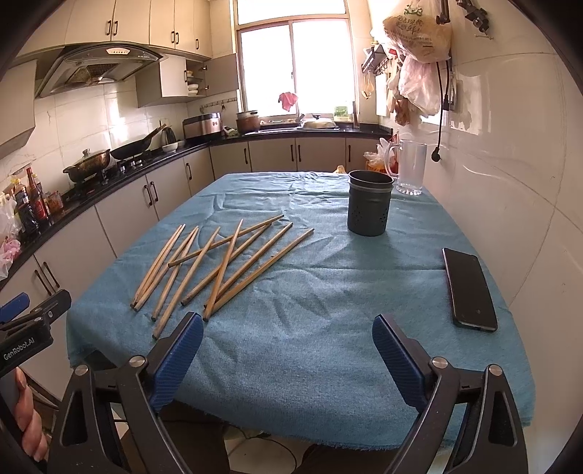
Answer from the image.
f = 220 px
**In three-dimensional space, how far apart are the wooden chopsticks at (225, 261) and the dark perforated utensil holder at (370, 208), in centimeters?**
I get 24.2 cm.

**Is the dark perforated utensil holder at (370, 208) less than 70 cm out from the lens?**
yes

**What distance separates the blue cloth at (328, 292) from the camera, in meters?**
I'd estimate 0.270 m.

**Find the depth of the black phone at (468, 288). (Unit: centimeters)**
Its depth is about 23.1 cm.

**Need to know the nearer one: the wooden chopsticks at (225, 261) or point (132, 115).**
The wooden chopsticks at (225, 261) is the nearer one.

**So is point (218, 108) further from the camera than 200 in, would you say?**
no

